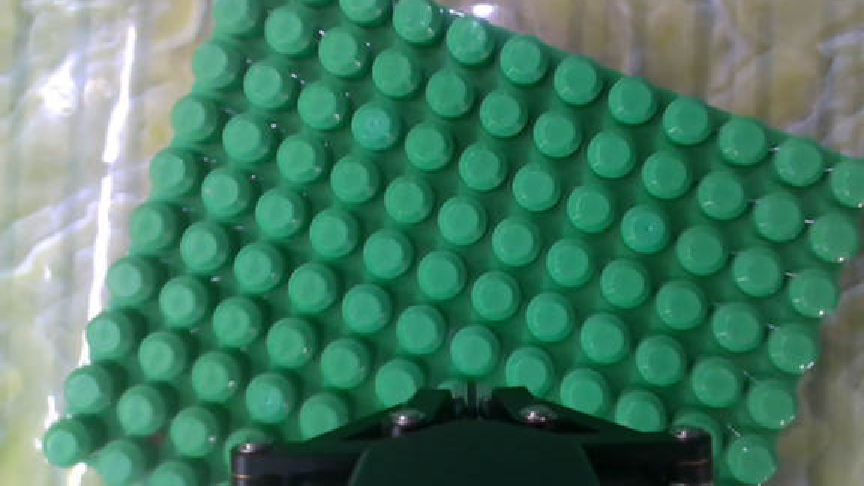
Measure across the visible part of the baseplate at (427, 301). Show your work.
Real size ≈ 37.0 cm
Endpoints: (150, 196), (777, 433)
Size in the image = sqrt((777 - 150)^2 + (433 - 196)^2) = 670 px
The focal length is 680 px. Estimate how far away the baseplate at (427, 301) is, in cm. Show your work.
Distance = focal length * real size / size in the image = 680 * 37.0 / 670 = 37.6 cm
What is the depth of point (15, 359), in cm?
43.5
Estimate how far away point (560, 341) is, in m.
0.371
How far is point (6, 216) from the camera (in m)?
0.438
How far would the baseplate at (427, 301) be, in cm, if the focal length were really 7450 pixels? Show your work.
Distance = focal length * real size / size in the image = 7450 * 37.0 / 670 = 411.4 cm
